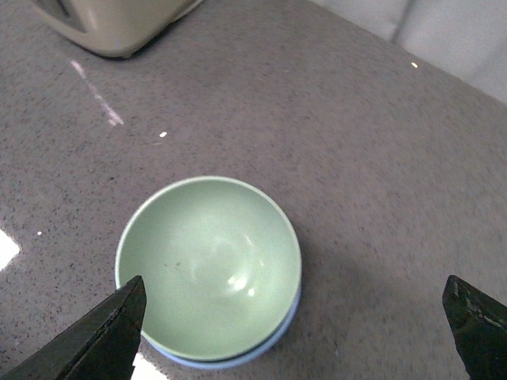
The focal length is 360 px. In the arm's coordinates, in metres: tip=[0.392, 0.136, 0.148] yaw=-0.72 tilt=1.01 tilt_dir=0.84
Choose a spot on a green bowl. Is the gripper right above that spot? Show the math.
Green bowl: at (212, 245)
Going straight down, the gripper lands at: (262, 351)
Gap right in the picture ≈ -0.045 m
Gap up in the picture ≈ 0.091 m
Picture right, in the arm's axes = (cos(yaw), sin(yaw)) = (cos(-0.72), sin(-0.72)) = (0.752, -0.659)
Picture up, in the arm's axes = (-sin(yaw), cos(yaw)) = (0.659, 0.752)
Move = gap right · picture right + gap up · picture up = -0.045 · (0.752, -0.659) + 0.091 · (0.659, 0.752) = (0.026, 0.098) m
New position = tip + move = (0.392, 0.136) + (0.026, 0.098) = (0.418, 0.234) m
Distance to move = √(0.026² + 0.098²) = 0.101 m
Lined up (within 0.02 m)? 0.101 ≥ 0.02, so no
